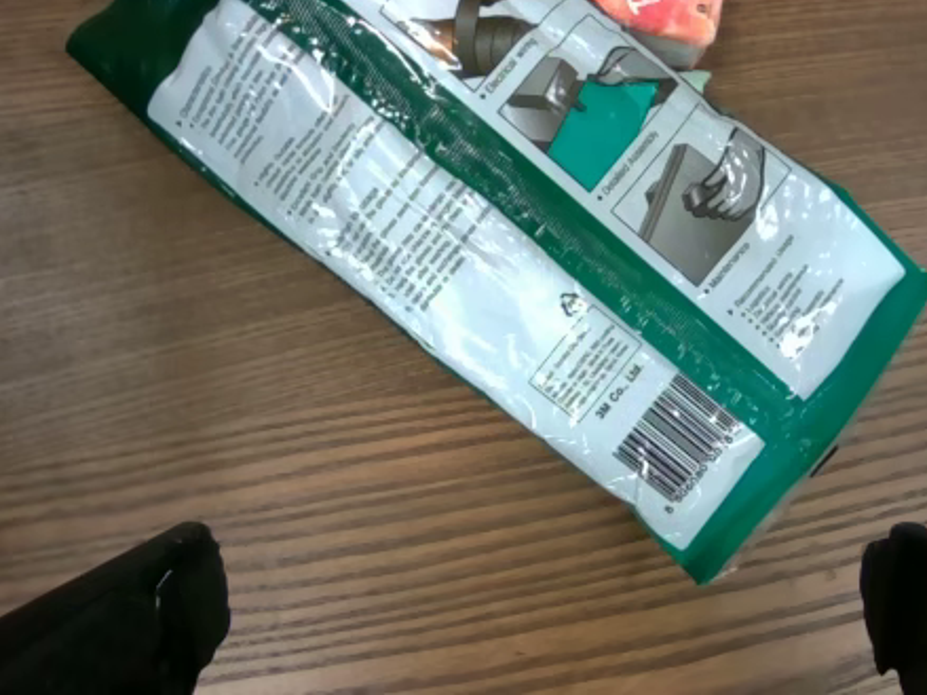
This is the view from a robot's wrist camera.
the barcode aperture needed	3.5 cm
distance camera to the barcode	23.1 cm
range to the package located at (659,290)	22.5 cm
